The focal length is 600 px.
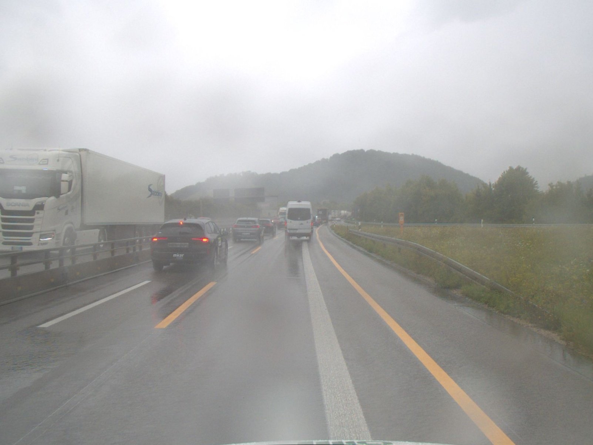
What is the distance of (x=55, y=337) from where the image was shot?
12.4 m

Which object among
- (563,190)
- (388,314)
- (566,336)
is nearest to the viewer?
(566,336)

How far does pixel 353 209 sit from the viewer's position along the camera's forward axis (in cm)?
5522

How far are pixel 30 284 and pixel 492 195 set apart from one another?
2771 inches

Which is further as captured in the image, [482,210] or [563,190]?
[482,210]

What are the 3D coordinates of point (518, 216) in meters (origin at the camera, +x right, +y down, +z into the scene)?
(26.25, -0.74, 69.92)

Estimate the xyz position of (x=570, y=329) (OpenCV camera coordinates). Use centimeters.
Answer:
(349, 129, 752)

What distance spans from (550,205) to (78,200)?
179 ft

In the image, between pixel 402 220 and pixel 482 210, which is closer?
pixel 402 220

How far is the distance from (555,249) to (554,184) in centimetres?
4657

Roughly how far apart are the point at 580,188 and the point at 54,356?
202ft

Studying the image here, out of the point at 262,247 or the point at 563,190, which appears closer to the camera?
the point at 262,247

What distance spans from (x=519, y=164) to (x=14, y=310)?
7212 cm

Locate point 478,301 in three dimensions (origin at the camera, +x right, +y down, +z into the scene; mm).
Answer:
(3641, 1499, 11864)

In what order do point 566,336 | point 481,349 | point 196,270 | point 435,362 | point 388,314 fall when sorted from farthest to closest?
point 196,270
point 388,314
point 566,336
point 481,349
point 435,362

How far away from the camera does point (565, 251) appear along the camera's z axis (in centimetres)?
2289

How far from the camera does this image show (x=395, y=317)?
945cm

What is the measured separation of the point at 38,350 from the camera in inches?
427

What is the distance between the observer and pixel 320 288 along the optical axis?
1296 cm

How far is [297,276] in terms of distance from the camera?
40148mm

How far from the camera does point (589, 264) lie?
19.4m

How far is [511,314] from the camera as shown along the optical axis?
10.1 meters

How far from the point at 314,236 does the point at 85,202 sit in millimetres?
18779
